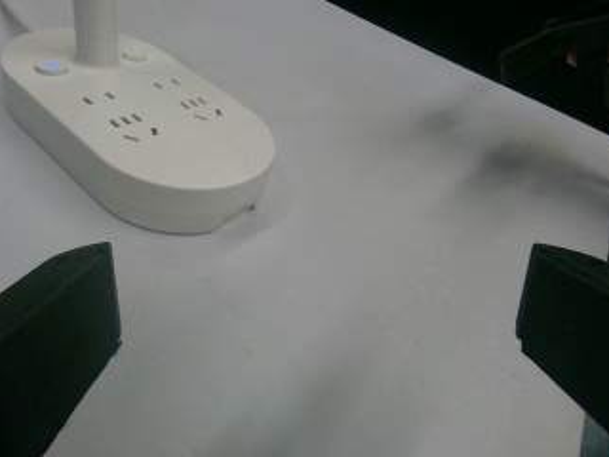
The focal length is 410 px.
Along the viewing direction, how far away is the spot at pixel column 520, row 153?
15.7 in.

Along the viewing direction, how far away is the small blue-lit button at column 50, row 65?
8.5 in.

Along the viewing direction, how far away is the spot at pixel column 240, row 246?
8.0 in.

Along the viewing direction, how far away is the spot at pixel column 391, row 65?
18.9 in.

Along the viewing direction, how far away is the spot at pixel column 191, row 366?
6.0 in.

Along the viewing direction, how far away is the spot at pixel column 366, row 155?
12.1 in.

